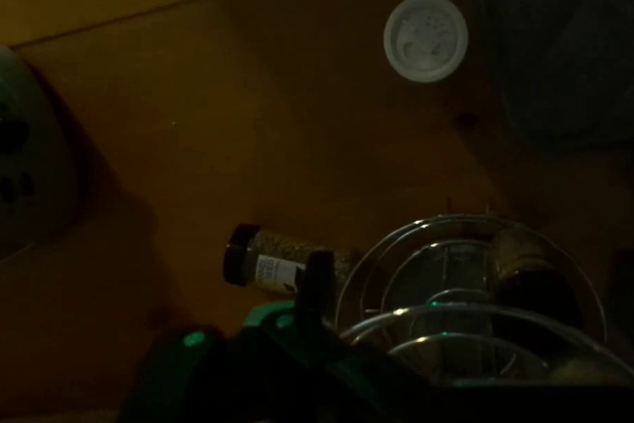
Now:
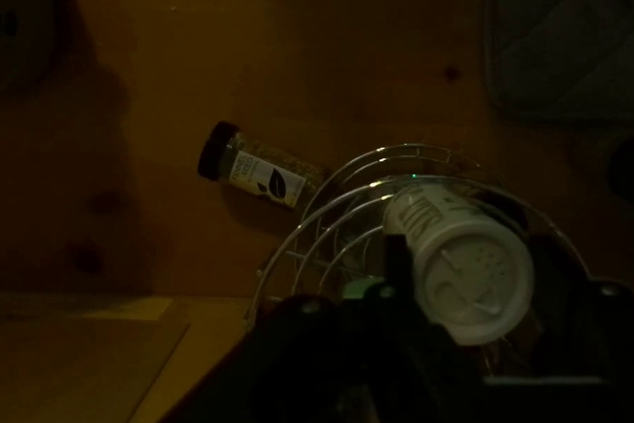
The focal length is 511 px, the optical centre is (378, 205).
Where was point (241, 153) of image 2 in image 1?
[261, 257]
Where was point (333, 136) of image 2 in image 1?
[356, 213]
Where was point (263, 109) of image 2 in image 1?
[280, 200]
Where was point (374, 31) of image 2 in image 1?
[372, 95]
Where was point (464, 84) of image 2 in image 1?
[484, 128]
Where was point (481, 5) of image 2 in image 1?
[482, 38]
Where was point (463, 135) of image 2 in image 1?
[497, 183]
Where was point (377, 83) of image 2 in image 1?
[389, 148]
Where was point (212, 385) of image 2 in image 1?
on the gripper
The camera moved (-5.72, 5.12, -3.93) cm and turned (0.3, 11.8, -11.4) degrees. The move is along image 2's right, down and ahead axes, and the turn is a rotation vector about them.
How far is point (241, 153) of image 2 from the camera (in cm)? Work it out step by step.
Match in image 1: (261, 257)
Lens distortion: small
With the camera's turn undone = (261, 257) rotated by (-0.3, -11.8, 11.4) degrees = (134, 227)
Disparity in x = 134 − 241 = -107 px
Pixels from centre = 134 − 378 = -244 px
Depth = (focal length × move right − pixels from centre × move ahead) ÷ disparity = (511 × (-5.72) − (-244) × (-3.93)) ÷ (-107) = (-2922.92 − 958.92) ÷ (-107) = -3881.84 ÷ (-107) = 36.3 cm
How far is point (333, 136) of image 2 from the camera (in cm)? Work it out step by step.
Match in image 1: (356, 213)
Lens distortion: small
With the camera's turn undone = (356, 213) rotated by (-0.3, -11.8, 11.4) degrees = (247, 201)
Disparity in x = 247 − 333 = -86 px
Pixels from centre = 247 − 378 = -131 px
Depth = (focal length × move right − pixels from centre × move ahead) ÷ disparity = (511 × (-5.72) − (-131) × (-3.93)) ÷ (-86) = (-2922.92 − 514.83) ÷ (-86) = -3437.75 ÷ (-86) = 40.0 cm
